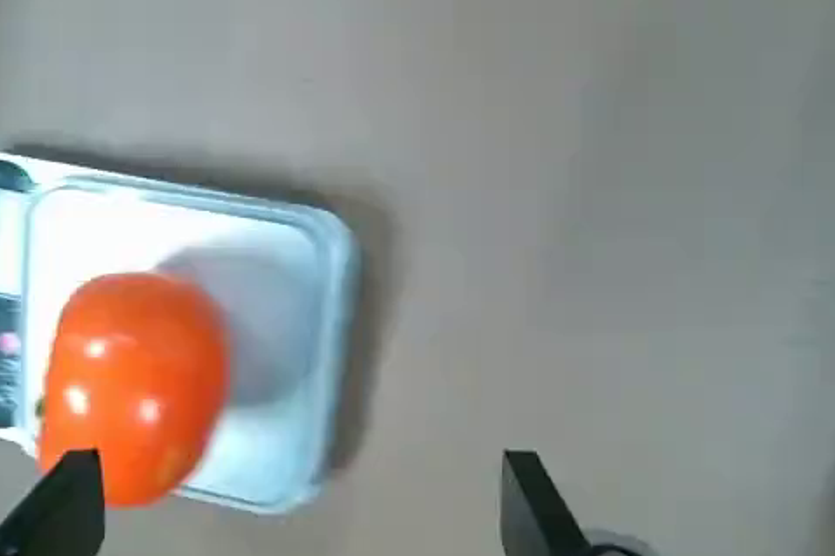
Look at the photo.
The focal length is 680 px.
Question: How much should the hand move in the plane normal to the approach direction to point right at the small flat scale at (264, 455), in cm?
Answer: You'd move 2.8 cm left and 7.0 cm down.

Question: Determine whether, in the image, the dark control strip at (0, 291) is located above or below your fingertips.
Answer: In the image, the dark control strip at (0, 291) is above the fingertips.

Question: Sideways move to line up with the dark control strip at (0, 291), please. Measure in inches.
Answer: Looks like 6.3 in left.

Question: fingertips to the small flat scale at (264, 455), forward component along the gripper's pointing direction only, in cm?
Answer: 14.5 cm along the approach axis.

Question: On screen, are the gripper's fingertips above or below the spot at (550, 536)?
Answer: In the photo, the gripper's fingertips are above the spot at (550, 536).

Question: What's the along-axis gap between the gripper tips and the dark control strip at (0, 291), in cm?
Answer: 17.2 cm along the approach axis.

